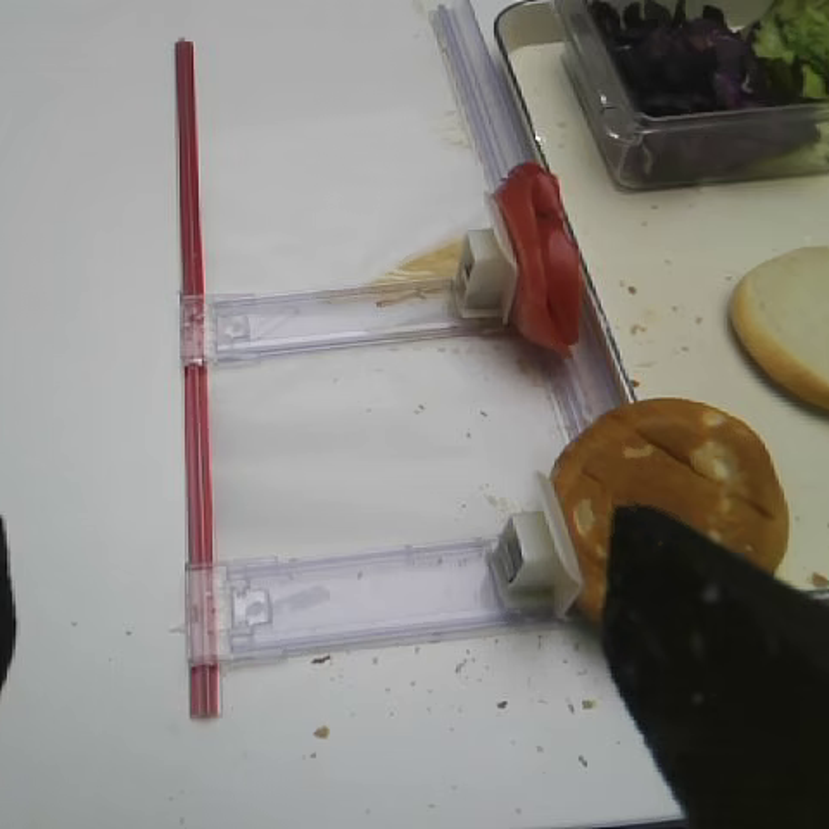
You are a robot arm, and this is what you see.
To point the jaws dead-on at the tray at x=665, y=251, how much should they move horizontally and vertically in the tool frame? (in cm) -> You'd move 18.2 cm to the right and 2.7 cm down.
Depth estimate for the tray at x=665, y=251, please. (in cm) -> About 42.3 cm from the camera.
